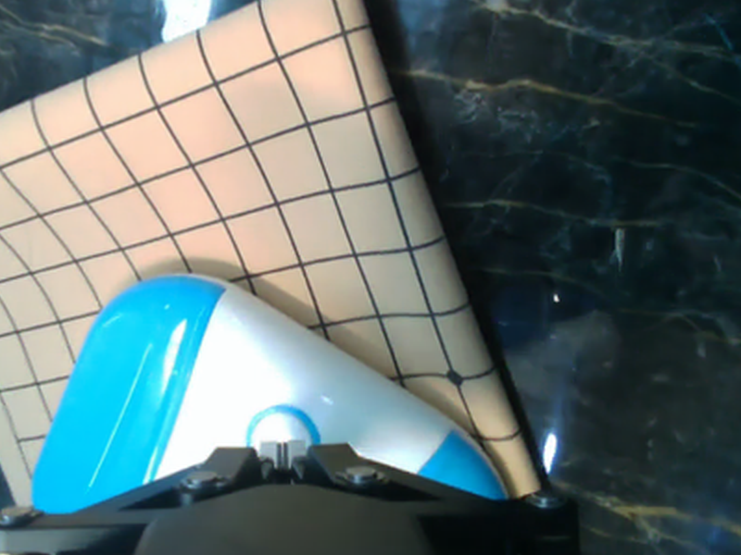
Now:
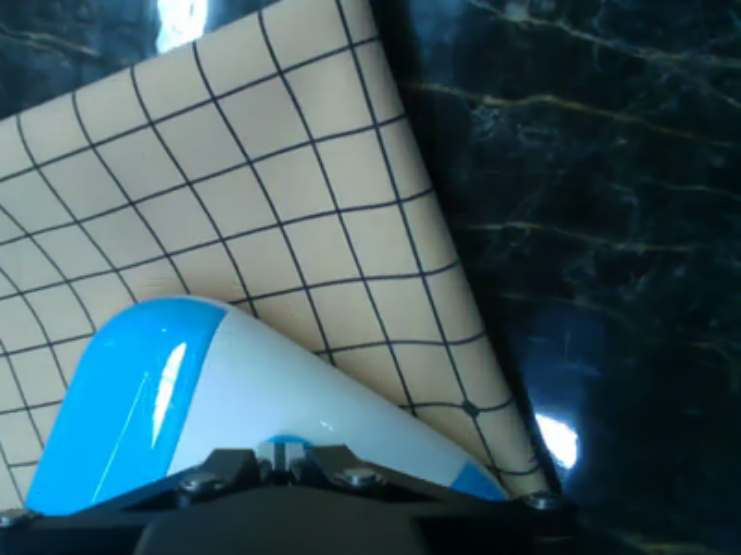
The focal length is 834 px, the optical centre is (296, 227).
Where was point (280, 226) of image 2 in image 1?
[277, 206]
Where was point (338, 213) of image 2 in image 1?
[331, 193]
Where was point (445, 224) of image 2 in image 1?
[431, 202]
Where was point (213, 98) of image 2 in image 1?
[215, 83]
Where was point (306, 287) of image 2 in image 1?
[301, 264]
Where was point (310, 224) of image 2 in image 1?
[305, 204]
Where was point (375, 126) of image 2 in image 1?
[365, 109]
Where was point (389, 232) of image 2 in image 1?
[380, 210]
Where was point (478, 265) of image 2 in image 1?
[462, 242]
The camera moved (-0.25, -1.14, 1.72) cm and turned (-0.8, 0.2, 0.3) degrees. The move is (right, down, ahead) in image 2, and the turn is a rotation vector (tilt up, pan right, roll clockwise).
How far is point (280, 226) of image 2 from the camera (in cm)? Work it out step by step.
Same point in image 1: (277, 206)
Lens distortion: small
Without the rotation = (277, 206) rotated by (0.8, -0.2, -0.3) degrees = (274, 194)
Shift in y = 194 - 226 = -32 px
Pixels from centre = 194 - 227 = -33 px
Depth = (focal length * move down - pixels from centre * move ahead) / shift = (834 * (-1.14) - (-33) * 1.72) / (-32) = (-950.76 - (-56.76)) / (-32) = -894 / (-32) = 27.9 cm
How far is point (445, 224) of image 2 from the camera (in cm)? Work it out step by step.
Same point in image 1: (431, 202)
Lens distortion: small
Without the rotation = (431, 202) rotated by (0.8, -0.2, -0.3) degrees = (428, 190)
Shift in y = 190 - 224 = -34 px
Pixels from centre = 190 - 227 = -37 px
Depth = (focal length * move down - pixels from centre * move ahead) / shift = (834 * (-1.14) - (-37) * 1.72) / (-34) = (-950.76 - (-63.64)) / (-34) = -887.12 / (-34) = 26.1 cm
